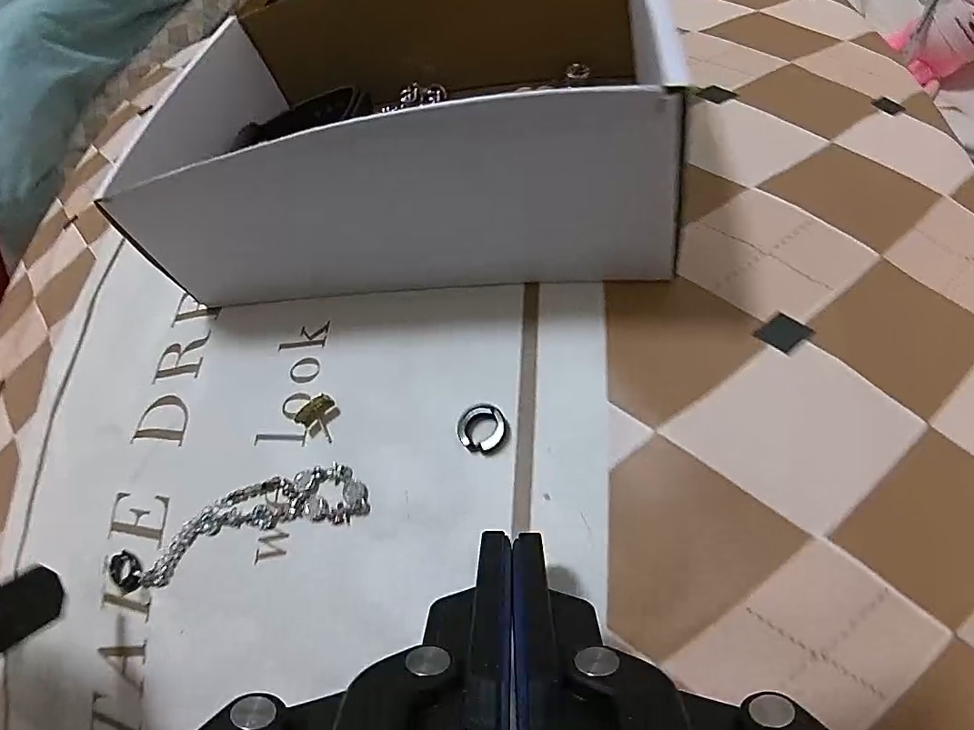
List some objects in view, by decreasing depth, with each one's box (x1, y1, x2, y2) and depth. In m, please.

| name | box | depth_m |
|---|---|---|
| silver jewelry | [379, 82, 447, 113] | 0.217 |
| small gold clip | [293, 393, 336, 429] | 0.168 |
| silver jewelry | [107, 465, 370, 592] | 0.158 |

